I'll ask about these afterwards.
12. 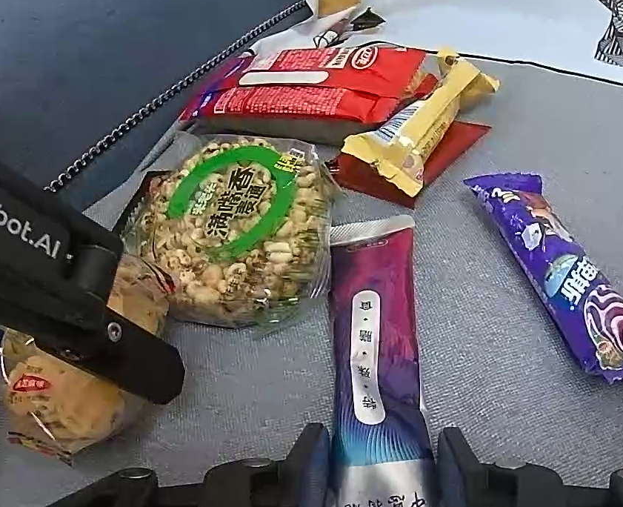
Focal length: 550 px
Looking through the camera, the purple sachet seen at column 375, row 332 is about 7.4 inches away.
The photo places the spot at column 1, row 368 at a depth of 6.1 inches.
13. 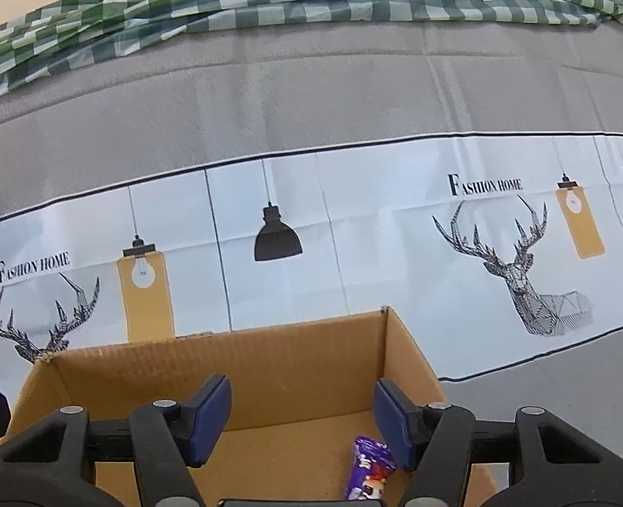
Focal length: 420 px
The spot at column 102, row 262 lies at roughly 18.7 inches from the camera.
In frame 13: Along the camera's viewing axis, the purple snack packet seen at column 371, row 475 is 10.5 inches out.
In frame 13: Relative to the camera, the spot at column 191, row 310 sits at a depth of 19.1 inches.
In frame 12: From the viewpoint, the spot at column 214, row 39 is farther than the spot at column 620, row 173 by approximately 4.7 inches.
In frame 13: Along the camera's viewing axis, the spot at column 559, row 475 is 2.2 inches out.
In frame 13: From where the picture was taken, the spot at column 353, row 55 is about 20.3 inches away.
